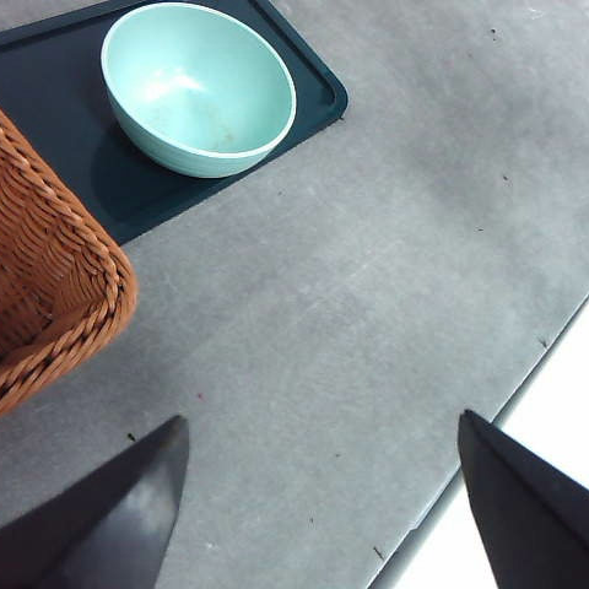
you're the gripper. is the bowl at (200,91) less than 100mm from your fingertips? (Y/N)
N

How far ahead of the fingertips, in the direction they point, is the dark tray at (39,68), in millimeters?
295mm

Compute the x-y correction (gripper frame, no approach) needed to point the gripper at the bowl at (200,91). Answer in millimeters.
left: 92mm / up: 68mm

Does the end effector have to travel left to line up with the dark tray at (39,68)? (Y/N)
Y

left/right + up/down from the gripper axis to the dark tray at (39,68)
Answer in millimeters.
left: 191mm / up: 82mm

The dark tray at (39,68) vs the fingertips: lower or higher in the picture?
higher

